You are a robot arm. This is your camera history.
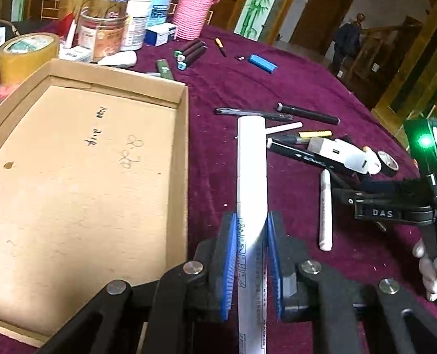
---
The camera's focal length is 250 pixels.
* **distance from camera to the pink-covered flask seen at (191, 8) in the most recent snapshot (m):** 0.480
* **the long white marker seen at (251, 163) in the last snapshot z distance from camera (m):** 0.118
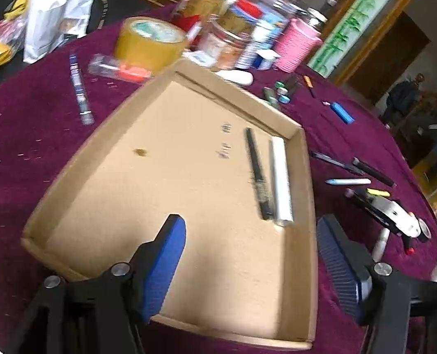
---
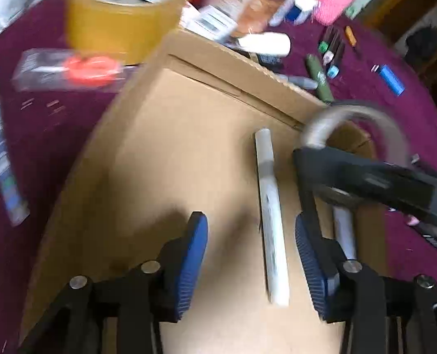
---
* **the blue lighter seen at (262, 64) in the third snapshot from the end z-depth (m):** 0.551
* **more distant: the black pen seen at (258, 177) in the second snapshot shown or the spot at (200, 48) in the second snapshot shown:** spot at (200, 48) in the second snapshot shown
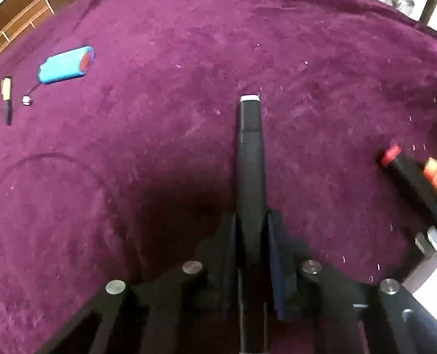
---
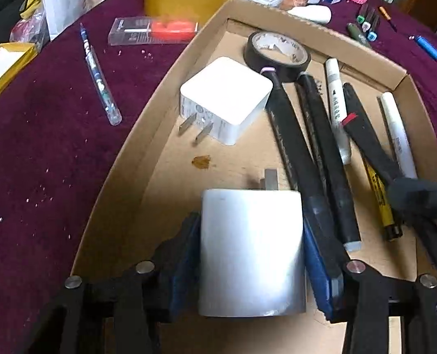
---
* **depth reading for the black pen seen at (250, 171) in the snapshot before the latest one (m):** 0.127
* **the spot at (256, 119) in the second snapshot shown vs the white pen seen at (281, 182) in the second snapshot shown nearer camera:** white pen seen at (281, 182) in the second snapshot shown
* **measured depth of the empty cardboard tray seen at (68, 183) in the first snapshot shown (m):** 0.197
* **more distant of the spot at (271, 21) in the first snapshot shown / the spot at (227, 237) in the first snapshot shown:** spot at (271, 21) in the first snapshot shown
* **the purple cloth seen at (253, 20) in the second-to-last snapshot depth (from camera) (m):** 0.198
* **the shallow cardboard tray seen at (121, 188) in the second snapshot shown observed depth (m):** 0.208
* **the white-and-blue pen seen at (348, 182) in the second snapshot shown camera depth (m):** 0.385
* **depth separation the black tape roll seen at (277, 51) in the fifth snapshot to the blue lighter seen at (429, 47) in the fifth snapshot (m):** 0.122
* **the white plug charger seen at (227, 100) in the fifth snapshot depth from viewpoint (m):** 0.147
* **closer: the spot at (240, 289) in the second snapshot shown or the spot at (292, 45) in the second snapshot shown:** spot at (240, 289) in the second snapshot shown
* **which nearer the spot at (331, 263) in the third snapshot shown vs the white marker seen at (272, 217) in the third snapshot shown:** spot at (331, 263) in the third snapshot shown
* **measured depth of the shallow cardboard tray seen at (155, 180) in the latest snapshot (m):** 0.142
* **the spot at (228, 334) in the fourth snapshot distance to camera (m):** 0.107
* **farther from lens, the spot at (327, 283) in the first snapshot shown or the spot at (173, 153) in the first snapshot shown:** spot at (173, 153) in the first snapshot shown
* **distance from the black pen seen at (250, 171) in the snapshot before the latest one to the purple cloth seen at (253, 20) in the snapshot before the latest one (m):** 0.159
